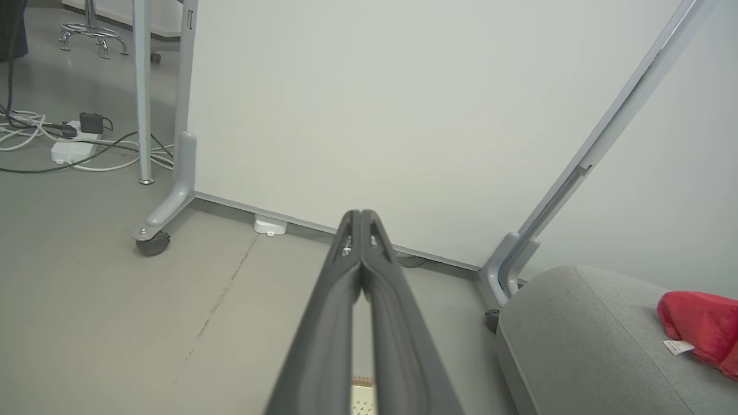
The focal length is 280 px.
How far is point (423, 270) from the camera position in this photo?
3.127ft

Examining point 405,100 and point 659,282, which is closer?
point 405,100

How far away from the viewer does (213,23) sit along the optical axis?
575 mm

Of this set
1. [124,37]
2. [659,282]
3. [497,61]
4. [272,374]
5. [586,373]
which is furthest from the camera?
[124,37]

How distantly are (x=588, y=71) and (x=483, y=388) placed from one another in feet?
2.572

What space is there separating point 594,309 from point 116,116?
1.697m

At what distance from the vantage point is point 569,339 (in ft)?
1.648

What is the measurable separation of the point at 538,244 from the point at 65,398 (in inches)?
44.39

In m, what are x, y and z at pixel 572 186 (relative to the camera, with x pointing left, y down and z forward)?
(-0.577, -0.040, 0.786)

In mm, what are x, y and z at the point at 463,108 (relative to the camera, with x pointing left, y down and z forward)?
(-228, -223, 674)

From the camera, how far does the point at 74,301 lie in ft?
1.659

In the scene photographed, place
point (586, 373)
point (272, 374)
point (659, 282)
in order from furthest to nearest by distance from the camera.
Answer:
point (659, 282), point (272, 374), point (586, 373)

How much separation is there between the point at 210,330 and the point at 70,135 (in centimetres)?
87.6

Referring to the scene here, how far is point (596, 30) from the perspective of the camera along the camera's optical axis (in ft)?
1.934

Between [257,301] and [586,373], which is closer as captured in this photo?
[586,373]

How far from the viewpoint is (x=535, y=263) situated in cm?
93.6

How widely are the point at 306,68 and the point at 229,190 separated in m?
0.394

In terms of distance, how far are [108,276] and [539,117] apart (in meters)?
1.044

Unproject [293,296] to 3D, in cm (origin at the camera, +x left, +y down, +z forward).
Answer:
(18.6, 23.8, 69.2)

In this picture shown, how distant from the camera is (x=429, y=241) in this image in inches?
34.58

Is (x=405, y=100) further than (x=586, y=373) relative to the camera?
Yes

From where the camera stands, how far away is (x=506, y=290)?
0.922 metres

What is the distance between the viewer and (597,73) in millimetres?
634
